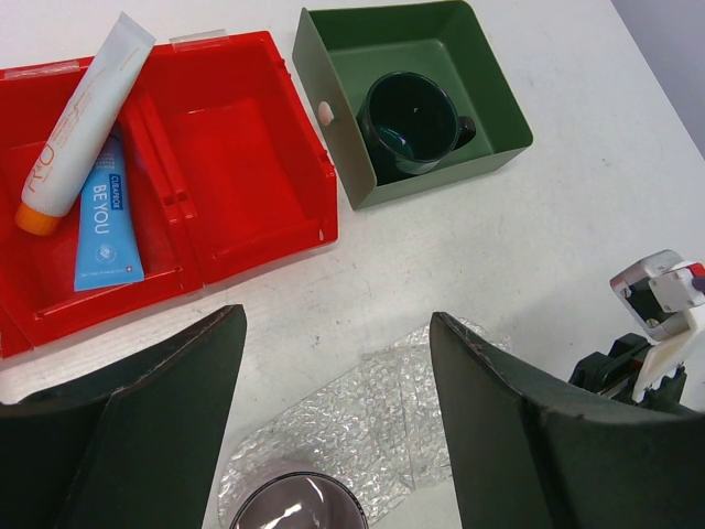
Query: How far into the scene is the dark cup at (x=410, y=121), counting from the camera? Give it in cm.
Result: 42.3
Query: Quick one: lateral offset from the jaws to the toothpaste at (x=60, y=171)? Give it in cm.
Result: left by 20.5
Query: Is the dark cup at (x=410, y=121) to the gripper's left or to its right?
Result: right
